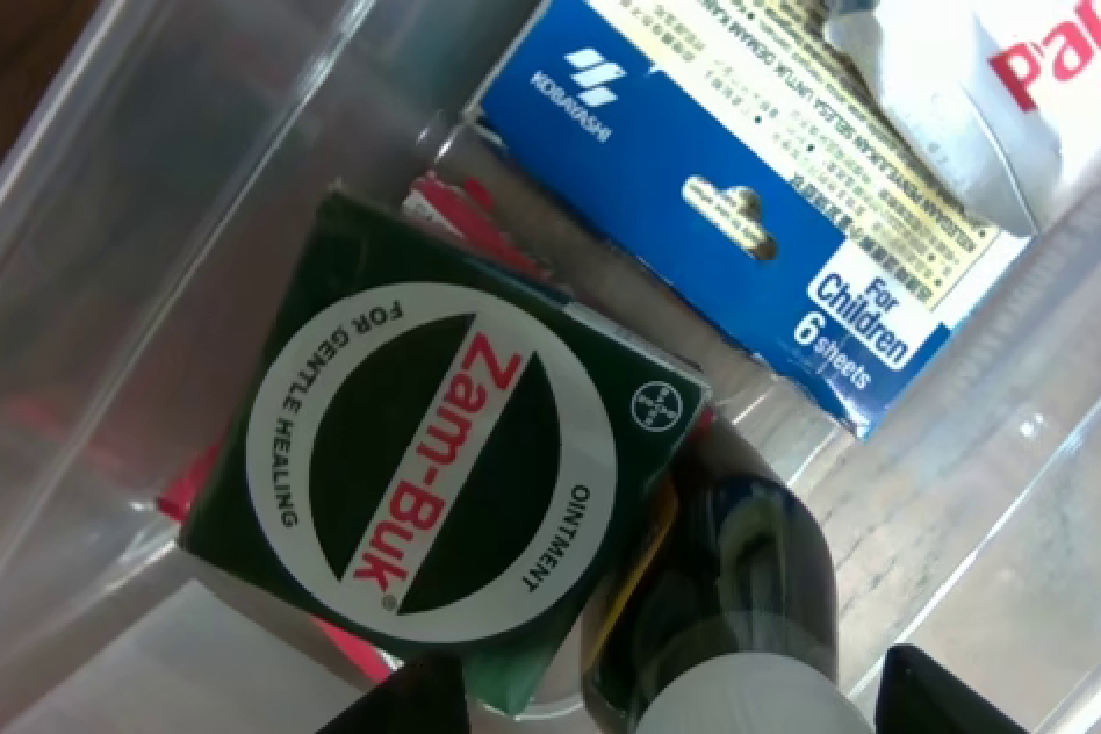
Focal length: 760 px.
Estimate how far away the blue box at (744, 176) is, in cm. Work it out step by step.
Real span ~ 5.0 cm
Opposite edges: (662, 277), (840, 62)
Span in pixels = sqrt((840 - 662)**2 + (277 - 62)**2) = 279 px
Distance from the camera = focal length * real span / span in pixels = 760 * 5.0 / 279 = 13.6 cm
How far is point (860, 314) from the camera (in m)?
0.148
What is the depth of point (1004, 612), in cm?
20.4
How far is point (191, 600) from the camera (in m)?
0.184
